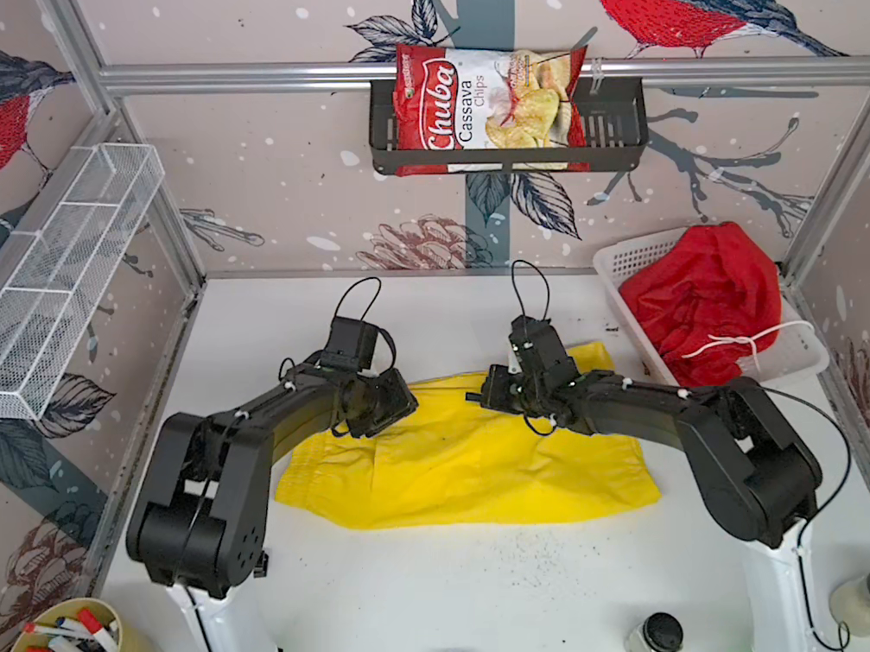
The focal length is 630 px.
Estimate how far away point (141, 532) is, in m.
0.503
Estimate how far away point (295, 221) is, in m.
1.212
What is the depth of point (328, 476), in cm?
91.6
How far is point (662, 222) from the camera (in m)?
1.226
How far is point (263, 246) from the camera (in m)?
1.249
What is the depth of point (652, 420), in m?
0.652
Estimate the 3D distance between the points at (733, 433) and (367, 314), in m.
0.531
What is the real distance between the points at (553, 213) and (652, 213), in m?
0.191
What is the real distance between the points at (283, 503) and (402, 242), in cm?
56.3
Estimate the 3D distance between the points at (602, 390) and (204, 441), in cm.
43.0
